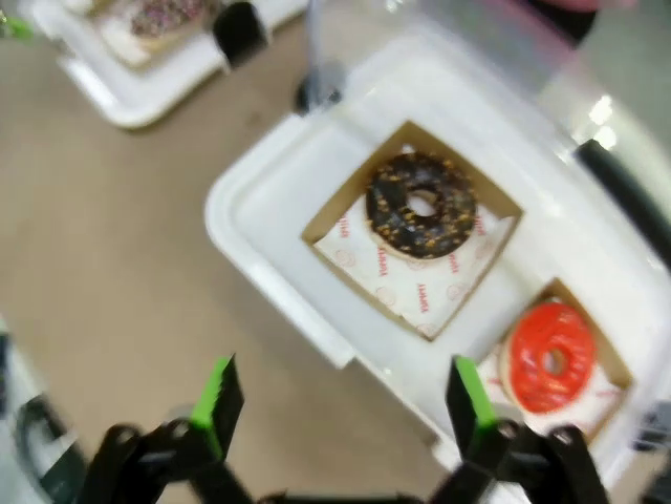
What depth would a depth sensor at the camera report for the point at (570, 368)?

261 mm

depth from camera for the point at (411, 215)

286 mm

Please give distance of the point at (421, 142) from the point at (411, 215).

74 mm

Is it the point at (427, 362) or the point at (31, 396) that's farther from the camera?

the point at (31, 396)

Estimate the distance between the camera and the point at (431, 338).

272 mm

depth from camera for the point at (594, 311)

305 mm

